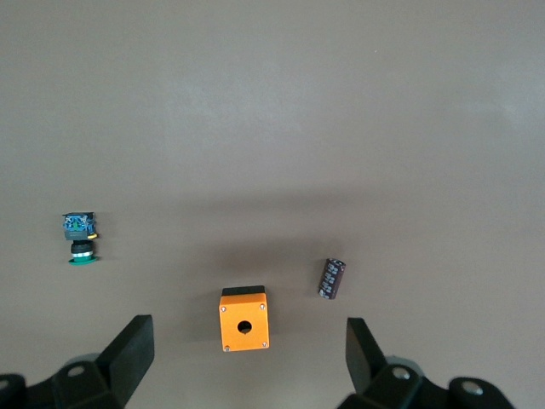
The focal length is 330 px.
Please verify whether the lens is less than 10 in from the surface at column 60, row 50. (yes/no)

no

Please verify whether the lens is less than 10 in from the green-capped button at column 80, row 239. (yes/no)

no

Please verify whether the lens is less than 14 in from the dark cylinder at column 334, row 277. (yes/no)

no

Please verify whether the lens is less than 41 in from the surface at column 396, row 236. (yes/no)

yes

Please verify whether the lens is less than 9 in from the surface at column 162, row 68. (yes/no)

no

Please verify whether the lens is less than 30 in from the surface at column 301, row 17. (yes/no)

yes

